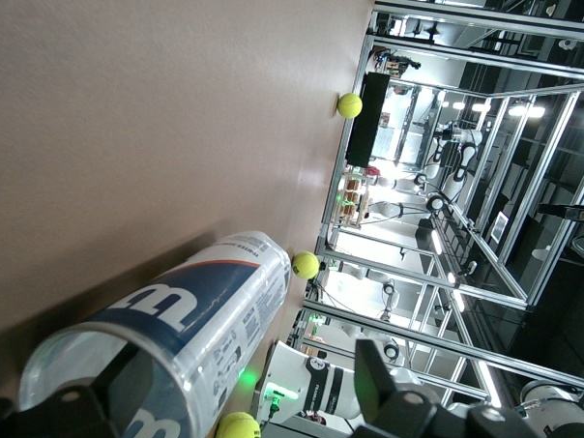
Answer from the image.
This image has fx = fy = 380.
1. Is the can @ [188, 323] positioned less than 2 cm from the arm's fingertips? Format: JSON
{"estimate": false}
